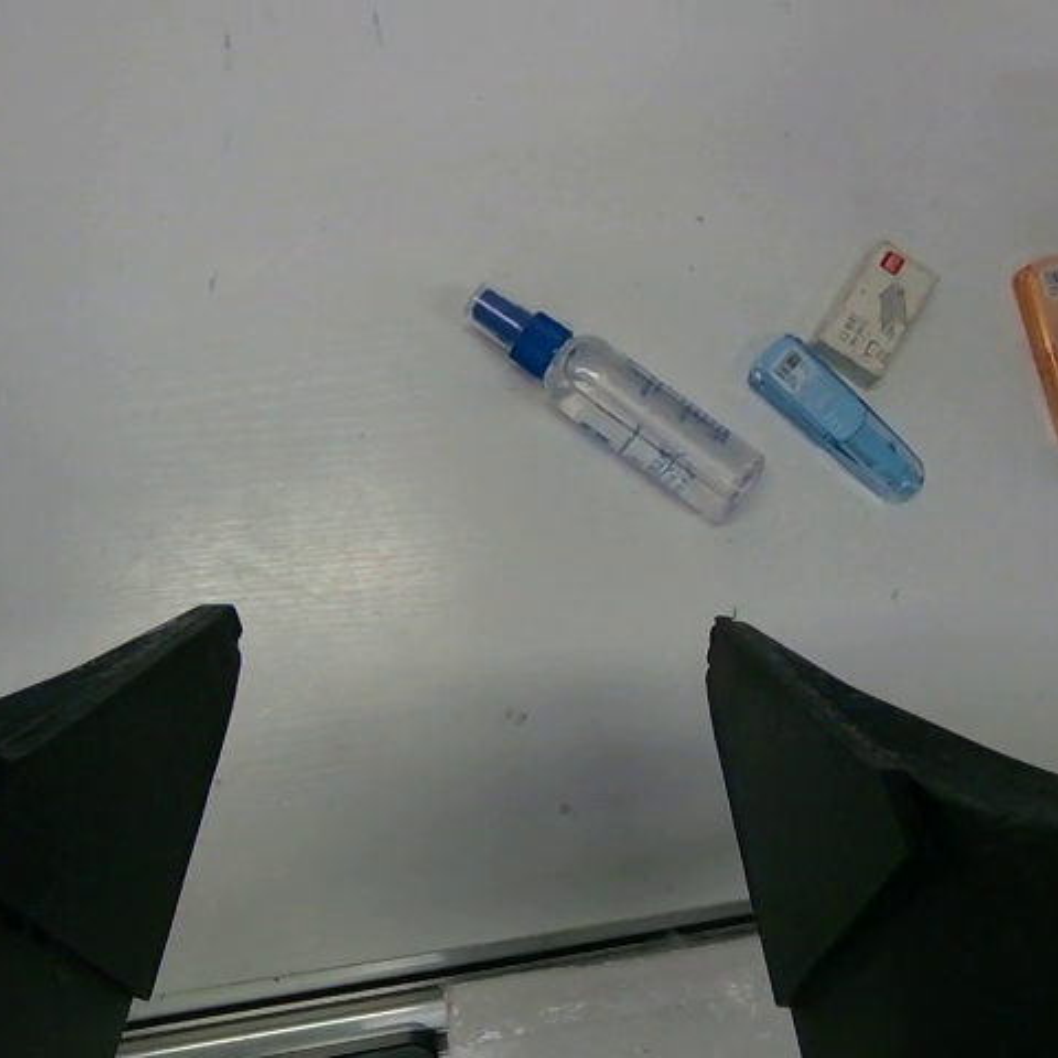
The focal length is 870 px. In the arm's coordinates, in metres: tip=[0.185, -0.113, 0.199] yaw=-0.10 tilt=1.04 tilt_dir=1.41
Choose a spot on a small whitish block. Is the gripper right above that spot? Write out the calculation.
Small whitish block: pixel (887, 292)
Where the gripper would land: (435, 652)
Offset right in the picture: about 0.181 m
Offset up in the picture: about 0.148 m
Picture right, in the arm's axes = (cos(yaw), sin(yaw)) = (cos(-0.10), sin(-0.10)) = (0.995, -0.100)
Picture up, in the arm's axes = (-sin(yaw), cos(yaw)) = (0.100, 0.995)
Move = offset right * picture right + offset up * picture up = 0.181 * (0.995, -0.100) + 0.148 * (0.100, 0.995) = (0.195, 0.129) m
Target = tip + move = (0.185, -0.113) + (0.195, 0.129) = (0.380, 0.016) m
Distance to move = sqrt(0.195^2 + 0.129^2) = 0.234 m
Lined up (within 0.02 m)? 0.234 >= 0.02, so no
